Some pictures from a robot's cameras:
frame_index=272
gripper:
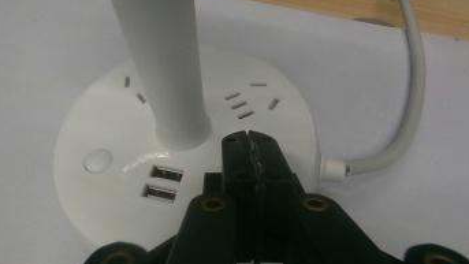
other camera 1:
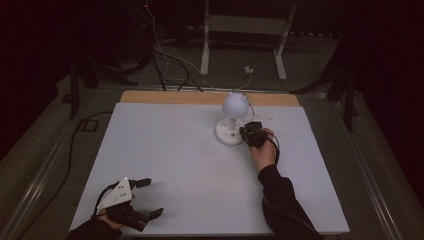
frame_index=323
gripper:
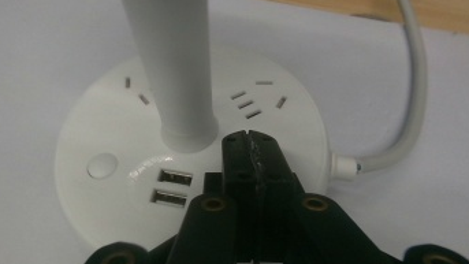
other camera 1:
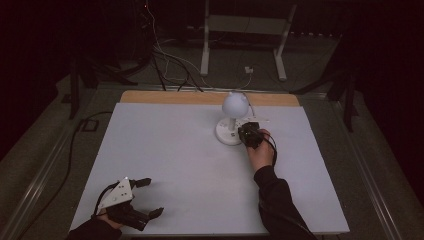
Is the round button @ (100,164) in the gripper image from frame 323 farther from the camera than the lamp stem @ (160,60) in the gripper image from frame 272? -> yes
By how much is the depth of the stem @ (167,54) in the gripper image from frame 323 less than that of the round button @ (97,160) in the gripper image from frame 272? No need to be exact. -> 0.04 m
